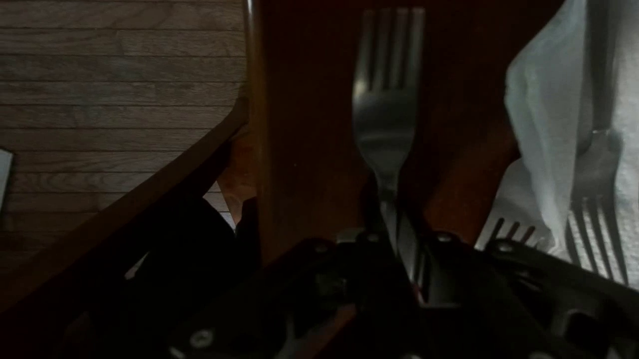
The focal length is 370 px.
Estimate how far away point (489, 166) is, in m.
0.161
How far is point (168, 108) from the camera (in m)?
0.943
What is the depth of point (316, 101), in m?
0.155
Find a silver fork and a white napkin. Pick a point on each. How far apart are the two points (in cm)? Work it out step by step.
Silver fork: at (389, 58), depth ≈ 14.6 cm
White napkin: at (546, 83), depth ≈ 13.3 cm
Gap across the image ≈ 5.6 cm
Depth gap = 14.6 - 13.3 = 1.3 cm
Straight-line distance = √(gap across the image² + depth gap²) = √(5.6² + 1.3²) = 5.7 cm
